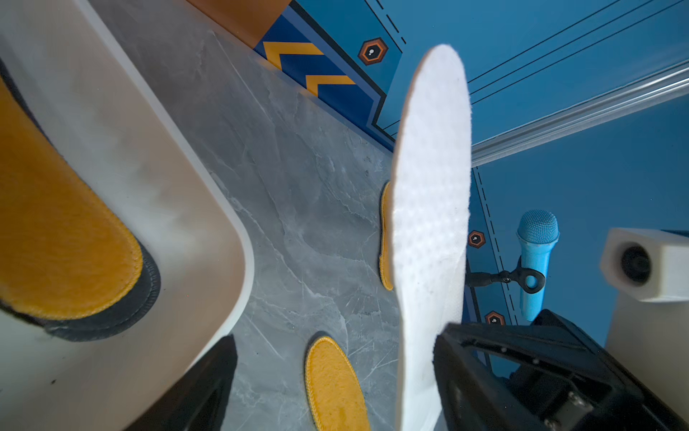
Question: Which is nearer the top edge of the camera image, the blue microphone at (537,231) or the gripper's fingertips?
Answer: The blue microphone at (537,231).

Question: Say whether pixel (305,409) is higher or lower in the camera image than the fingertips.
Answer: Lower.

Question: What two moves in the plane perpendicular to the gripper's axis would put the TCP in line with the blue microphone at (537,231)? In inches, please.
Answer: 11.3 right, 3.6 down

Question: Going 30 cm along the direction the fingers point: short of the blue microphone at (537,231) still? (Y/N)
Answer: N.

